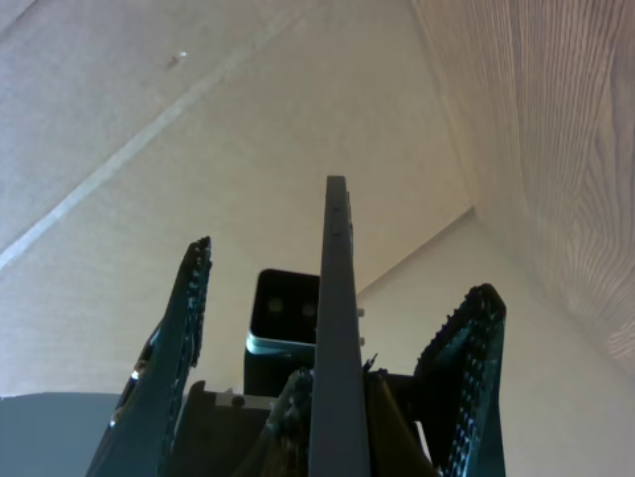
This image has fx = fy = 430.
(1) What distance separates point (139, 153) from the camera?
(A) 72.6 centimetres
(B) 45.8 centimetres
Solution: B
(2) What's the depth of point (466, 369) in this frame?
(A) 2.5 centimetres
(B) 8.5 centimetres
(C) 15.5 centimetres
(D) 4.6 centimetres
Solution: C
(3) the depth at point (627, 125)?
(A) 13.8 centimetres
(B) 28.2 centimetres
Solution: B
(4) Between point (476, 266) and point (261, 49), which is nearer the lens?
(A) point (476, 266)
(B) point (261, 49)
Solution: B
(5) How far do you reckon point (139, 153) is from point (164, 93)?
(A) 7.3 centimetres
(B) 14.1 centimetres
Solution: A
